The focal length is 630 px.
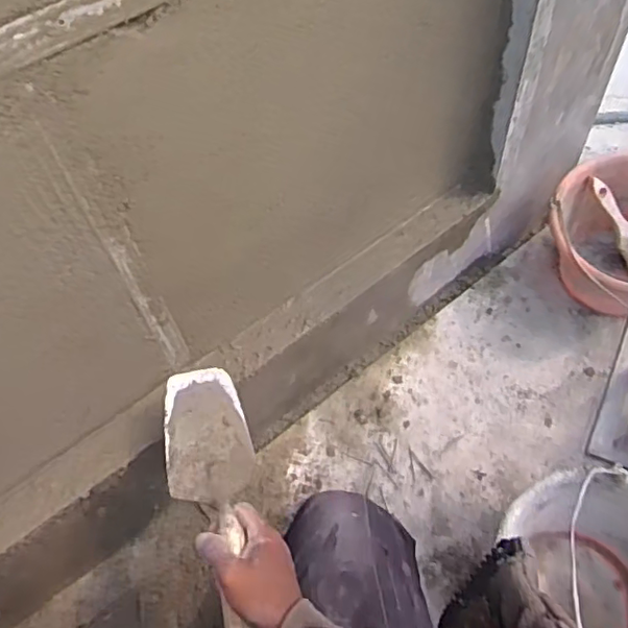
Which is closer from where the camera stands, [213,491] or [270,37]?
[270,37]

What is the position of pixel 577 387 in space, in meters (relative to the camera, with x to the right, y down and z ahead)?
(0.382, 0.106, 0.909)

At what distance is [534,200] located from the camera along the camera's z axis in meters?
0.956

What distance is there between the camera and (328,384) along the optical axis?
912mm

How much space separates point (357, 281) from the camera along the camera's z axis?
803 mm

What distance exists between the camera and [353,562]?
26.85 inches

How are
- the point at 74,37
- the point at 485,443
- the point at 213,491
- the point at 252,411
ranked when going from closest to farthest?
the point at 74,37 → the point at 213,491 → the point at 252,411 → the point at 485,443

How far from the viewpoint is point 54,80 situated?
0.426 meters

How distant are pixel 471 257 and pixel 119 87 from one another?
62.7 cm

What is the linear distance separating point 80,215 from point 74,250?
34 mm

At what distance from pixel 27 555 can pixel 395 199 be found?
60.0 cm

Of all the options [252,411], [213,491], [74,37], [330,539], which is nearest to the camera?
[74,37]

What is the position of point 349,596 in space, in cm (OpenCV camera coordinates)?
(3.7, 28.8, 65.1)

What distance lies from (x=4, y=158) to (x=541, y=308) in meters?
0.778

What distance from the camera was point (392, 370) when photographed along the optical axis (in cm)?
92.7

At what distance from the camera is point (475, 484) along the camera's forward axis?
874 mm

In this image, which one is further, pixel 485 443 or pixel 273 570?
pixel 485 443

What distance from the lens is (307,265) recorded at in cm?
79.9

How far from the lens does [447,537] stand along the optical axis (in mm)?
856

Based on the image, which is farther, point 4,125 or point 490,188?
point 490,188

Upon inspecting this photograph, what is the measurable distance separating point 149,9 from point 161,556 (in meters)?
0.677

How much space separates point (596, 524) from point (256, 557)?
0.535 meters

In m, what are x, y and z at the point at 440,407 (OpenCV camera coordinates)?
(0.183, 0.134, 0.910)
